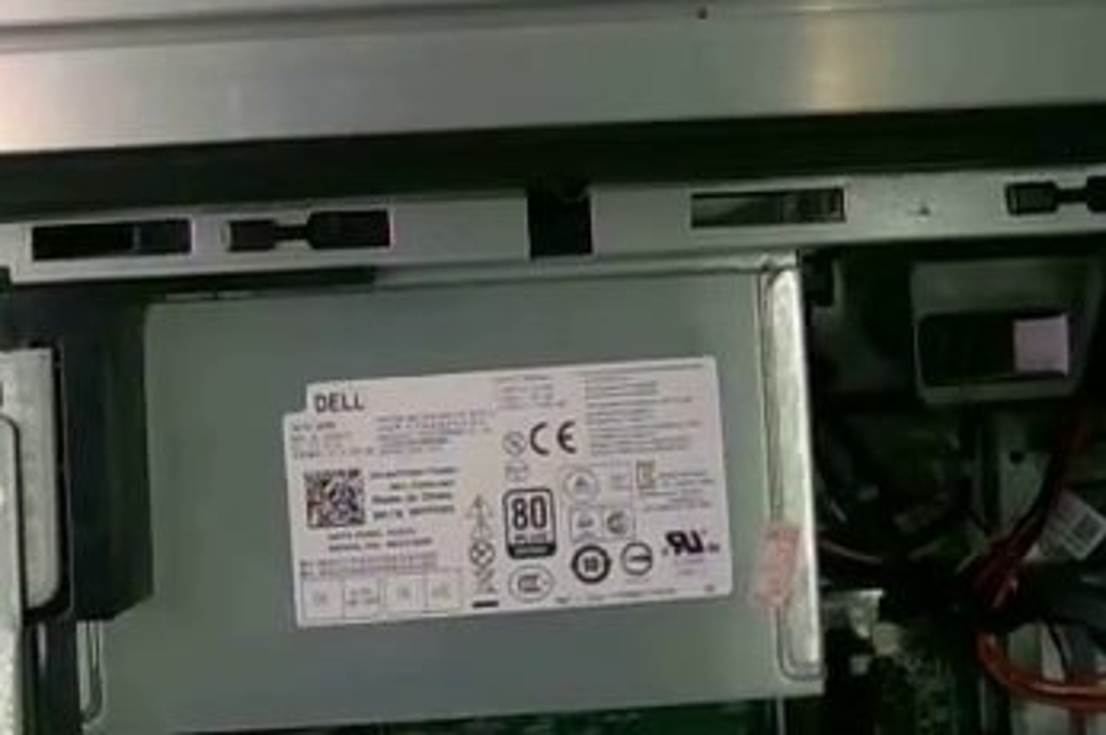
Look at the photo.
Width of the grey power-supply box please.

7.6 cm

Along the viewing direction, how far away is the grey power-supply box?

22.3 cm

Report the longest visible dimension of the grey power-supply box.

11.6 cm

